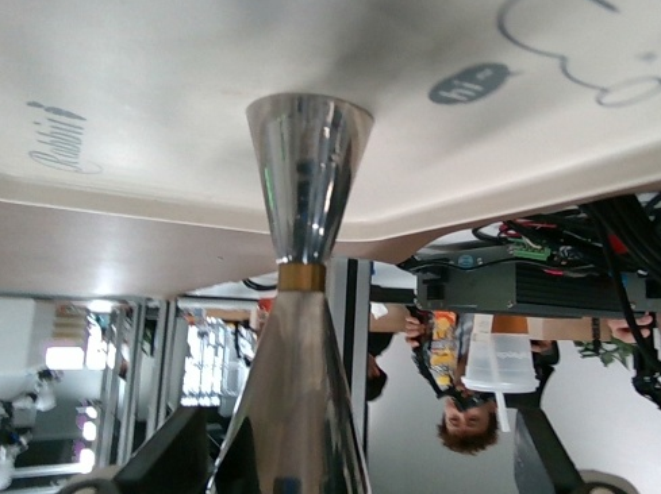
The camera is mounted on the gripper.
how much do we shift the wrist sideways to center the fingers on the metal jigger at pixel column 291, row 464
Give it in m. Return JSON. Count left as positive.
Answer: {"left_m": 0.017}
